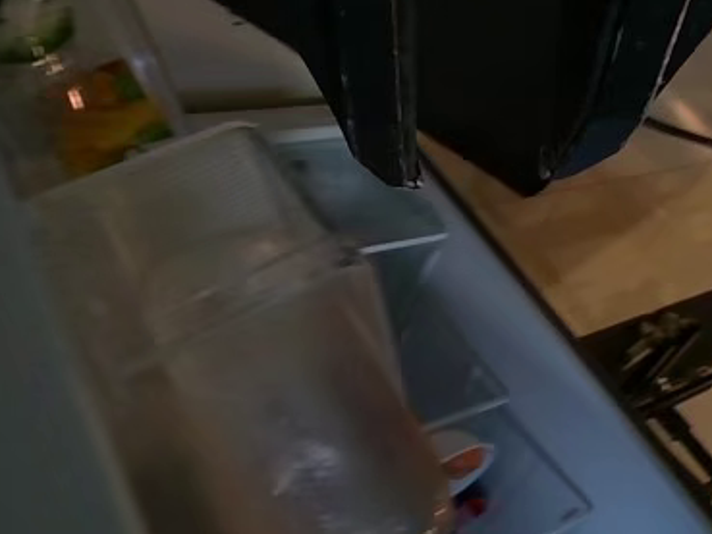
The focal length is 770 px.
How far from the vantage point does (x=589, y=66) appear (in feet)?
0.278

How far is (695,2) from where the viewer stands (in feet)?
0.242

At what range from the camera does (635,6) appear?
0.074m

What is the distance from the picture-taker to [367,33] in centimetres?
8.1

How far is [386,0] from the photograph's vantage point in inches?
3.03

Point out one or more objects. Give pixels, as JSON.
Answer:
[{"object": "clear bottle", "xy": [284, 428]}]

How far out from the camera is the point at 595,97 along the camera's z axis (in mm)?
87

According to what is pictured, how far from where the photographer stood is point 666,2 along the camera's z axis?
0.073 m
